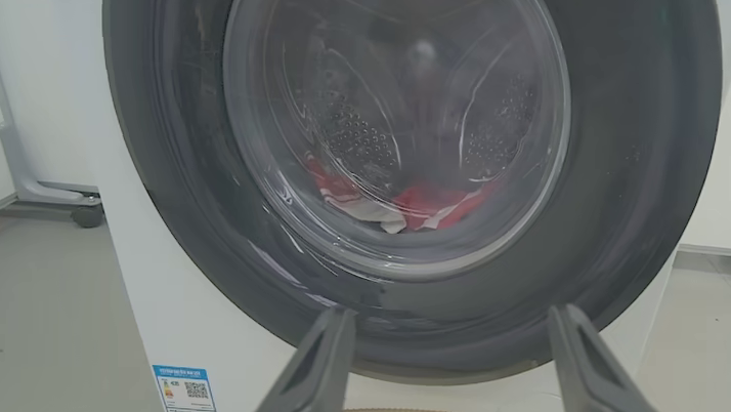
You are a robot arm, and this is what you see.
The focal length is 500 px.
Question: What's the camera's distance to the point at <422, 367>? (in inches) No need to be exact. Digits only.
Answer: 16

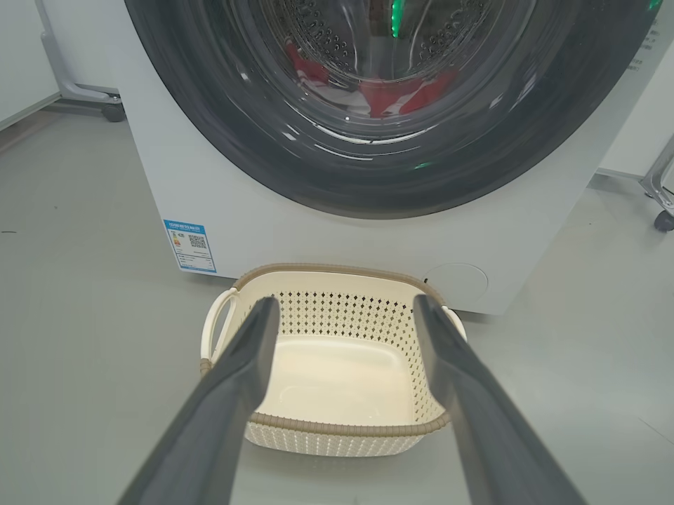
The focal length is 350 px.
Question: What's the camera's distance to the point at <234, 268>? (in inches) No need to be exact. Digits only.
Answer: 22

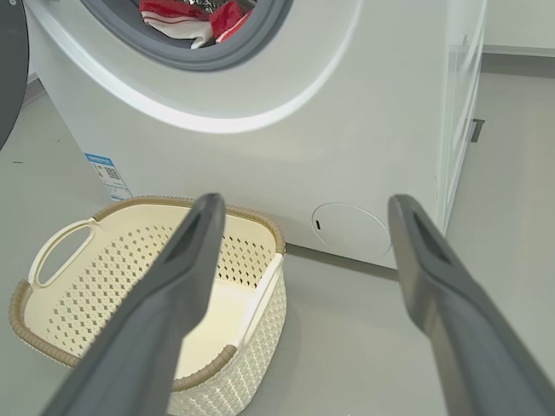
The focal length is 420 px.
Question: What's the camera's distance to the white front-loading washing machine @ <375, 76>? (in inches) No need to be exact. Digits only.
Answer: 14

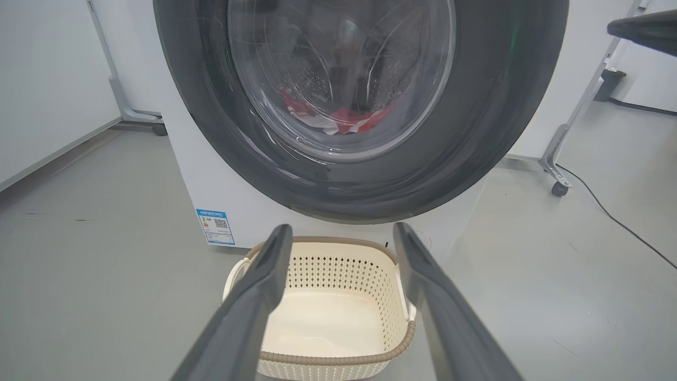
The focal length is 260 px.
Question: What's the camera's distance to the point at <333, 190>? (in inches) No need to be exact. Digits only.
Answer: 16

